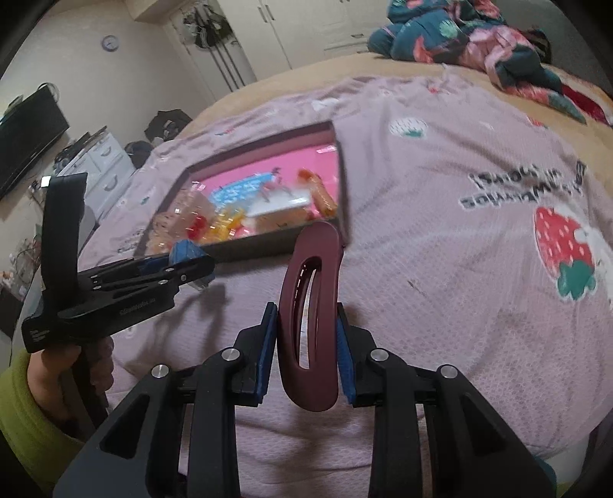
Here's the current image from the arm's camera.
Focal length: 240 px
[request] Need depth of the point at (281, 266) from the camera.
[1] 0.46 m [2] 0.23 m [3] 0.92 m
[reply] 2
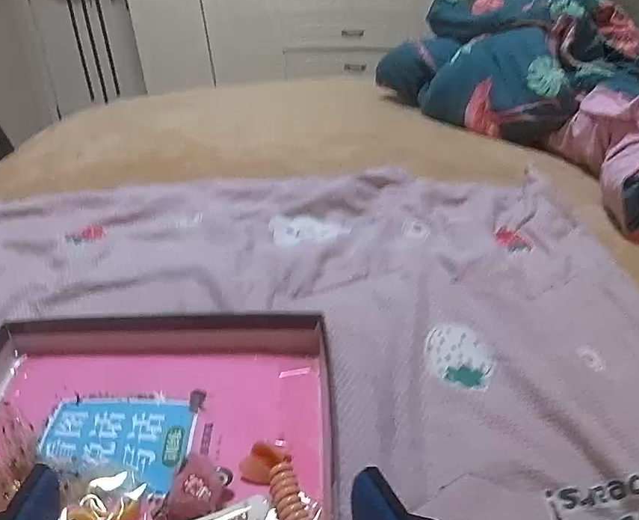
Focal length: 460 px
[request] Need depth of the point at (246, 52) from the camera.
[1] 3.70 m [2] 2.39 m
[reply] 2
